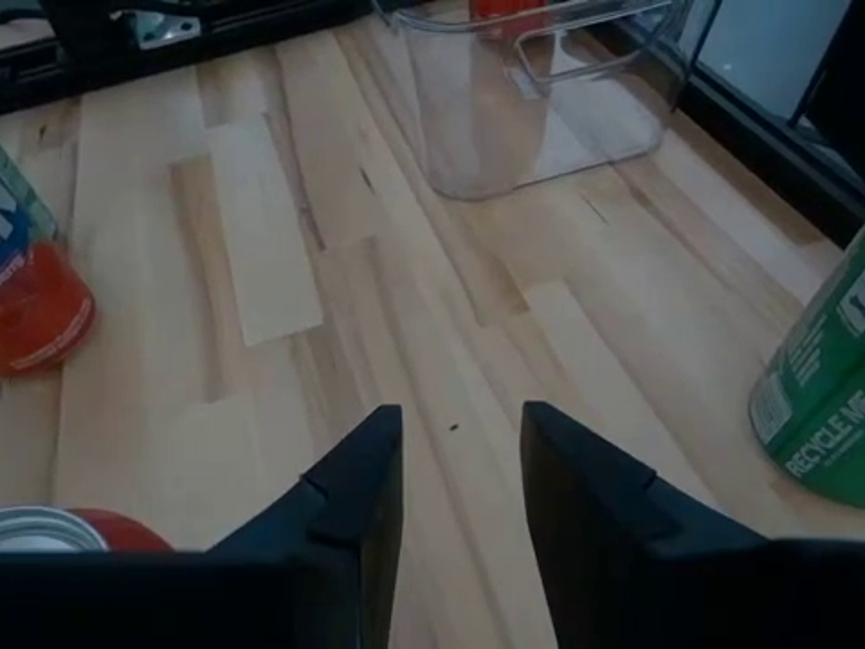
To keep the green can at pixel (858, 395) from colliding with the red-and-white can at pixel (17, 529), which sideways direction in the image should it not be moved, left or right? Left
If you set aside whichever of the red-and-white can at pixel (17, 529) and the green can at pixel (858, 395) is farther from the camera, is the red-and-white can at pixel (17, 529) what remains? Yes
Suppose a cable pulls the red-and-white can at pixel (17, 529) and the green can at pixel (858, 395) toward the lens at the same speed. Does the green can at pixel (858, 395) arrive first? No
To bring the red-and-white can at pixel (17, 529) toward the green can at pixel (858, 395), should the gripper drag it rightward in the image? Yes
